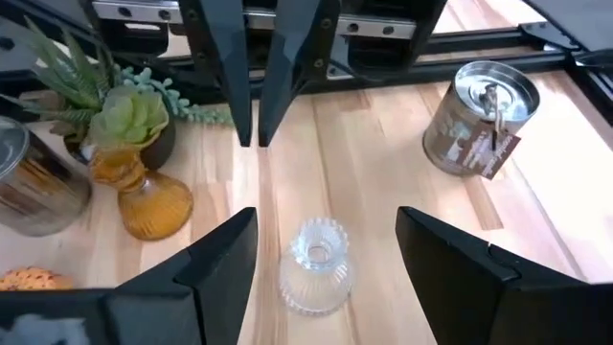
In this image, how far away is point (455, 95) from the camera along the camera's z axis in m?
0.280

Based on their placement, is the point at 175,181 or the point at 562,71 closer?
the point at 175,181

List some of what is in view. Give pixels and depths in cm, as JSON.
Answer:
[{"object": "small dark pot", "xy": [157, 144], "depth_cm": 30.1}]

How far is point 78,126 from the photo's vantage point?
28.2 centimetres

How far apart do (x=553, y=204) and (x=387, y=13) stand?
11.07 inches

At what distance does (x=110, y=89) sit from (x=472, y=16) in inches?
20.33

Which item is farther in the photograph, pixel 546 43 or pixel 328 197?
pixel 546 43

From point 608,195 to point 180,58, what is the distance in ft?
1.613

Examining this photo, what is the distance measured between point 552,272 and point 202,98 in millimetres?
370

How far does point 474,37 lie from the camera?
0.438 m

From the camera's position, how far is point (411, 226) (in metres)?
0.097

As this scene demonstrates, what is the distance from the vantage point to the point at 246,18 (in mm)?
164

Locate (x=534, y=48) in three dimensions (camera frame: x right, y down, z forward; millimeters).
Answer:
(326, -178, 437)

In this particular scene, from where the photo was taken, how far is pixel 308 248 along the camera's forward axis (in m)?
0.219

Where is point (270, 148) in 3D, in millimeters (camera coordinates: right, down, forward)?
(-40, -29, 354)

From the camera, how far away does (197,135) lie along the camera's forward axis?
363 mm

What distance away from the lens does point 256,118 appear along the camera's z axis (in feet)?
1.236

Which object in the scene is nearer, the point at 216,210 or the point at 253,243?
the point at 253,243
